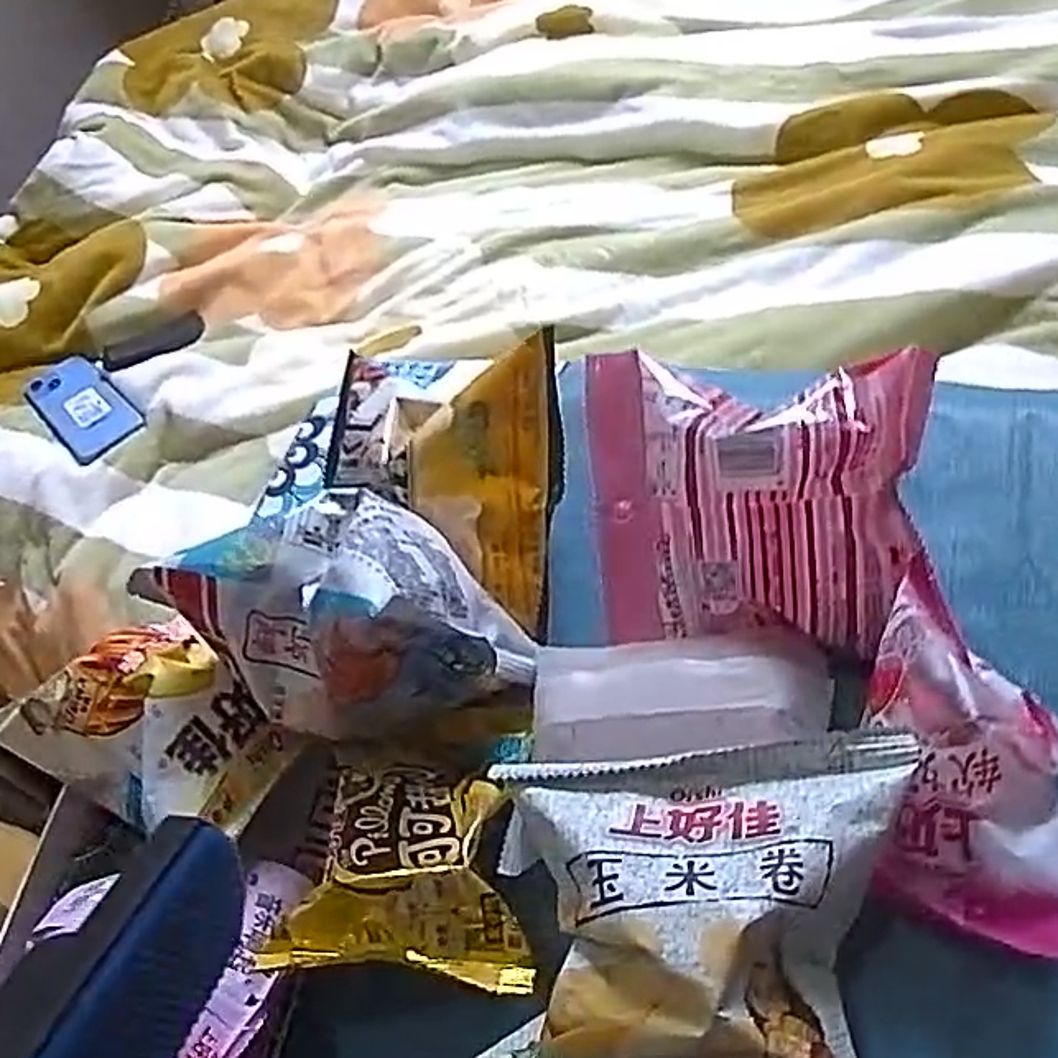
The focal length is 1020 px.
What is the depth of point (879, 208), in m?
0.70
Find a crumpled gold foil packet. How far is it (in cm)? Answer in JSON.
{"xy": [402, 871], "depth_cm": 26.3}
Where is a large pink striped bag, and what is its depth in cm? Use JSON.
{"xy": [739, 501], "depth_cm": 29.9}
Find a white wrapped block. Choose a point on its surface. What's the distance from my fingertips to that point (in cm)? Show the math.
Where the fingertips would meet: at (667, 827), depth ≈ 12.9 cm
White wrapped block: at (665, 706), depth ≈ 28.9 cm
Forward = object depth − fingertip depth = 28.9 − 12.9 = 16.0 cm
Right of the fingertips ≈ 0.1 cm
Down from the fingertips ≈ 0.9 cm
Straight-line distance = √(forward² + right² + down²) = √(16.0² + 0.1² + 0.9²) = 16.0 cm
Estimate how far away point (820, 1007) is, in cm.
23.2
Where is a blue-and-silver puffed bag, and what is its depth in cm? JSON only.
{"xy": [344, 632], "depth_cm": 27.0}
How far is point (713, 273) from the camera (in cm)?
71.7
